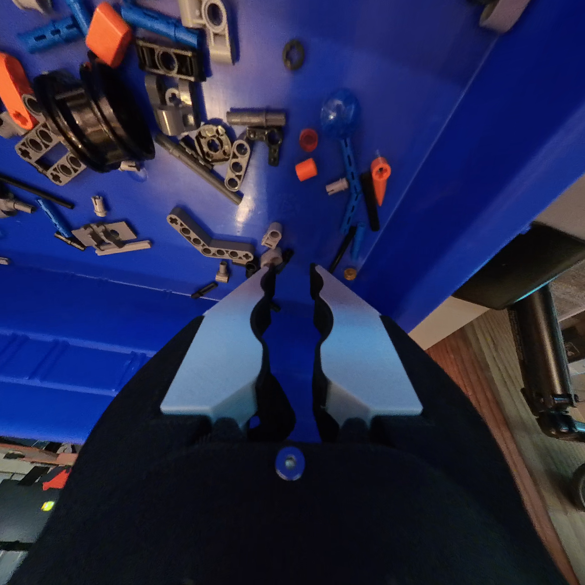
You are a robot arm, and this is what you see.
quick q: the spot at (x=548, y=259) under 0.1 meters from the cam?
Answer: no
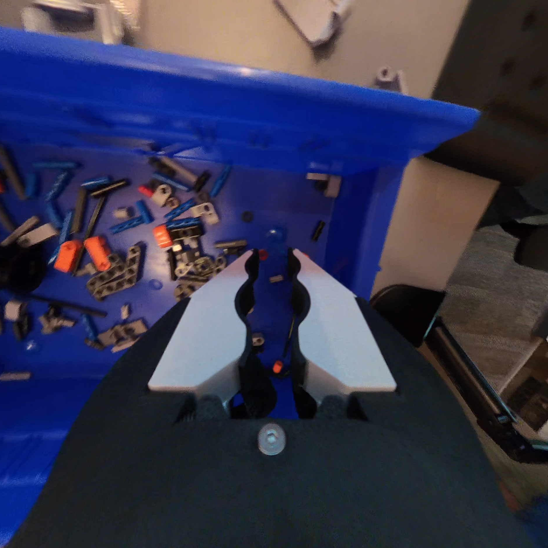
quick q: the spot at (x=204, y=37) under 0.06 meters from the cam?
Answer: no
